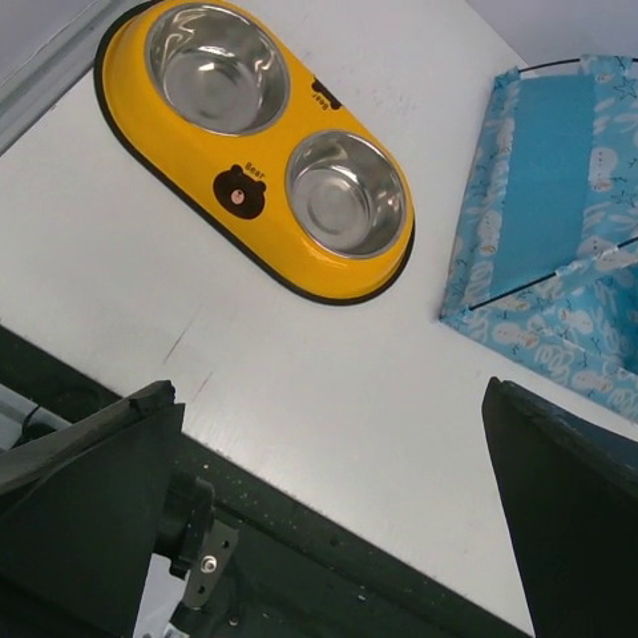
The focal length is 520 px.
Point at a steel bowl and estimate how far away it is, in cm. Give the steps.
Position in the image: (343, 185)
Endpoints: (297, 146), (394, 243)
Size in pixels = sqrt((394 - 297)**2 + (243 - 146)**2) = 137 px
True size ~ 13.9 cm
Depth = focal length * true size / size in pixels = 520 * 13.9 / 137 = 52.8 cm
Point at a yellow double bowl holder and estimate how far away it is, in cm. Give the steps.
Position in the image: (205, 96)
Endpoints: (200, 213), (317, 80)
Size in pixels = sqrt((317 - 200)**2 + (213 - 80)**2) = 177 px
True size ~ 18.6 cm
Depth = focal length * true size / size in pixels = 520 * 18.6 / 177 = 54.6 cm
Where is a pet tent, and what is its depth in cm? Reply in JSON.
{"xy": [606, 269], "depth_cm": 52.6}
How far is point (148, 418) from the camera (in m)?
0.12
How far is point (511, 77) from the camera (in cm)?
68.6
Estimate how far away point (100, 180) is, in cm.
47.1
